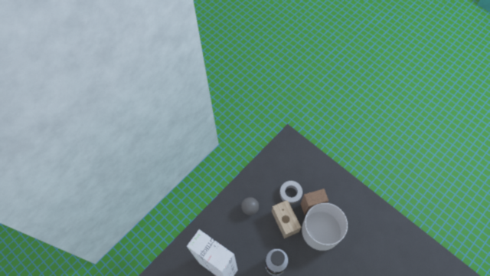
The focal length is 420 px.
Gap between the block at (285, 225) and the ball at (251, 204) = 1.3 inches
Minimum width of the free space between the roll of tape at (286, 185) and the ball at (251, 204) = 2.4 inches
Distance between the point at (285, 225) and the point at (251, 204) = 3.7 inches
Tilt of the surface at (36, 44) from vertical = 0 degrees
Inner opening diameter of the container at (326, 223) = 3.7 inches
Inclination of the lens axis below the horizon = 65 degrees
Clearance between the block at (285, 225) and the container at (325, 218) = 0.3 inches
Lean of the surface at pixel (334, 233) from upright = 90 degrees
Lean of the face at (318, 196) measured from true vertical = 90 degrees
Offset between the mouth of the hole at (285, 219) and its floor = 0.6 inches
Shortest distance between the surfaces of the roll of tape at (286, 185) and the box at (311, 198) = 0.3 inches
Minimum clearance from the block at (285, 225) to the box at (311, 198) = 1.2 inches
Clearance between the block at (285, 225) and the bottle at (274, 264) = 1.7 inches
